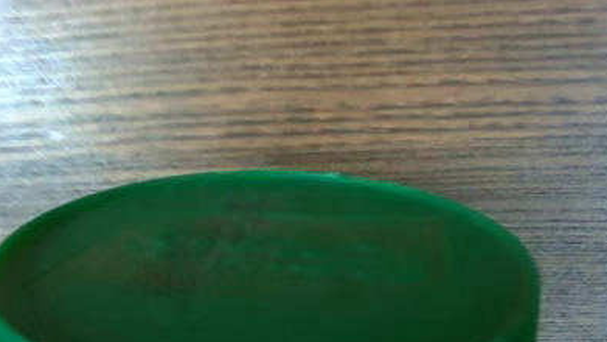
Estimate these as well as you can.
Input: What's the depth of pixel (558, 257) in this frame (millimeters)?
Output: 132
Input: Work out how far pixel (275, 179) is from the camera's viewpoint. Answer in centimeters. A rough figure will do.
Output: 11
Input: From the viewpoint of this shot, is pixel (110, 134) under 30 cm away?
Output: Yes.
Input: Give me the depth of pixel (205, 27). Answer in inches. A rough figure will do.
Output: 5
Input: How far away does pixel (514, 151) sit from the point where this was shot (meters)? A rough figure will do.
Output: 0.13
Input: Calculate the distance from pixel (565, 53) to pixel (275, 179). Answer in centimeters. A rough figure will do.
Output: 8
